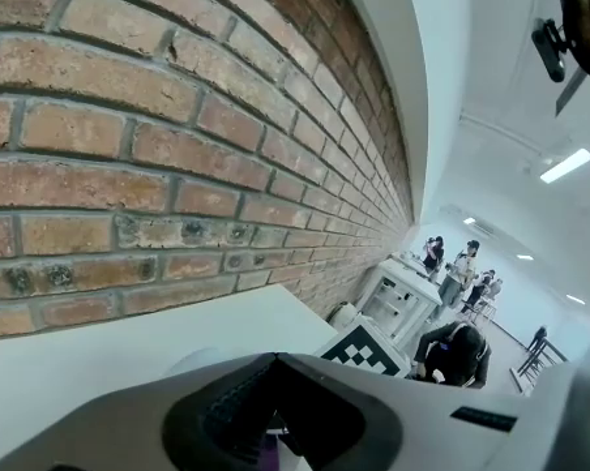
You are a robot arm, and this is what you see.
How far do you reckon the point at (x=244, y=337) is from the point at (x=231, y=295)?
[A] 6.0 centimetres
[B] 11.9 centimetres
[B] 11.9 centimetres
The point at (x=231, y=295) closer than the point at (x=244, y=337)?
[A] No
[B] Yes
[A] No
Say the depth of the point at (x=413, y=292).
[A] 37.1 centimetres
[B] 99.7 centimetres
[C] 163.5 centimetres
[D] 60.8 centimetres
[C] 163.5 centimetres
Estimate how far from the lens the point at (x=116, y=176) is.
[A] 10.3 centimetres
[B] 6.1 centimetres
[C] 17.2 centimetres
[D] 28.8 centimetres
[C] 17.2 centimetres
